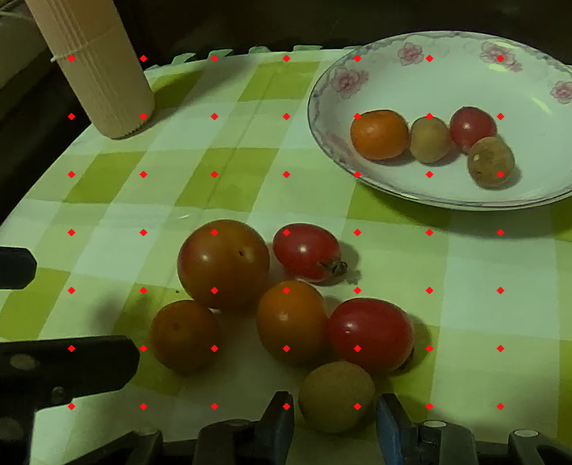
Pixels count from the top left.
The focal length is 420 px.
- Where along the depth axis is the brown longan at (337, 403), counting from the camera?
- Approximately 144 mm.
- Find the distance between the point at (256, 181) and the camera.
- Approximately 263 mm.
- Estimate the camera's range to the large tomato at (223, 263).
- Approximately 184 mm.
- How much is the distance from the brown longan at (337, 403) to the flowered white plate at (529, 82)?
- Approximately 251 mm.
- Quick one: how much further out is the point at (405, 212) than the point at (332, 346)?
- Approximately 57 mm.
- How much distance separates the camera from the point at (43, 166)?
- Approximately 376 mm.
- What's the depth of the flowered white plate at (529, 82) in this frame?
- Approximately 248 mm.
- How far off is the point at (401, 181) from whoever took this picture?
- Approximately 223 mm.
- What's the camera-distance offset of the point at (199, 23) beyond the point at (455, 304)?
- Approximately 204 mm.
